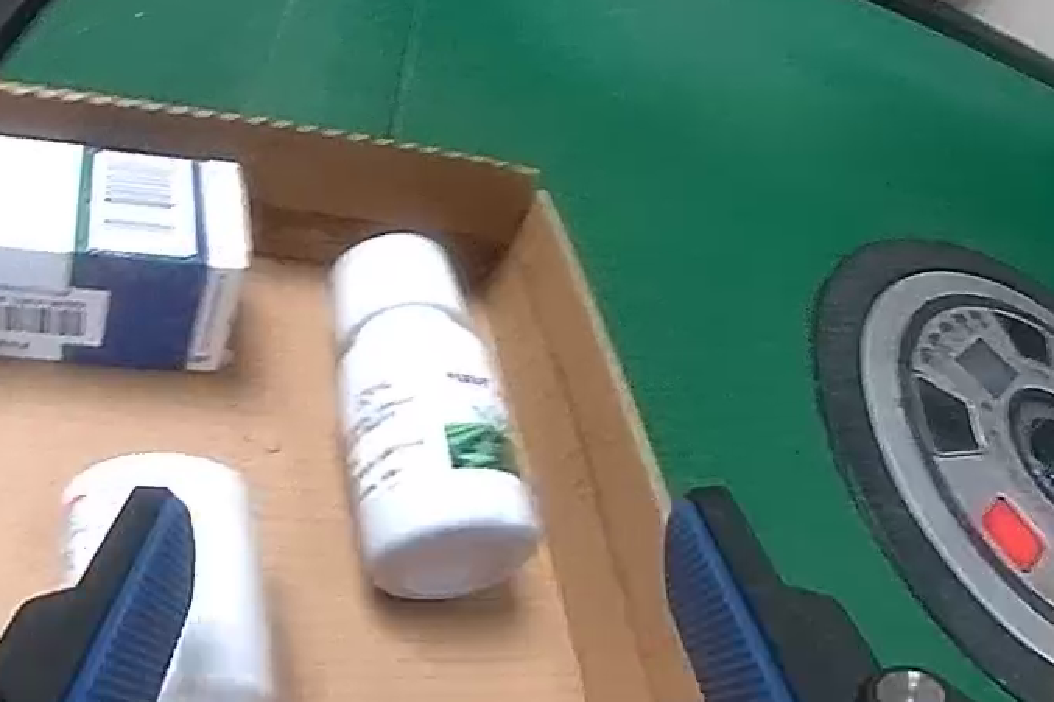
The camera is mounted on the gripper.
To bring the white bottle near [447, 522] to the box near [49, 248], is the motion to the right or to the left in the image?
Options: right | left
left
Given a 6 cm finger opening, is the white bottle narrow enough?
Options: No | Yes
Yes
Within the camera frame, is the box near [49, 248] situated up or down from the white bottle?
Options: up | down
up
